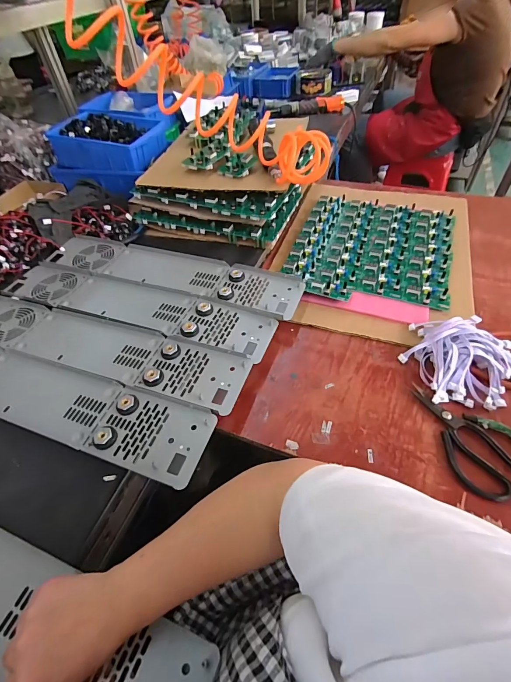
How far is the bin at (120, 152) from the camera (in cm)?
86.5
